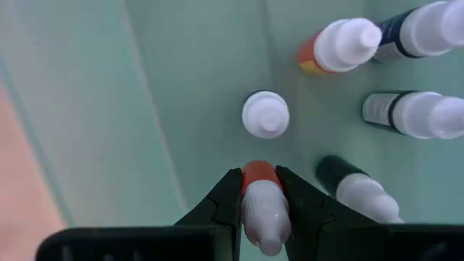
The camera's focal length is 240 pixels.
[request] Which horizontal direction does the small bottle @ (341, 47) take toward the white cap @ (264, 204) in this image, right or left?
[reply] left
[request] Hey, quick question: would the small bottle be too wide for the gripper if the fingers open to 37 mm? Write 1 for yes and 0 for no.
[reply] 0
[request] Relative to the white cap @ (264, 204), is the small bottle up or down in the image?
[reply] up
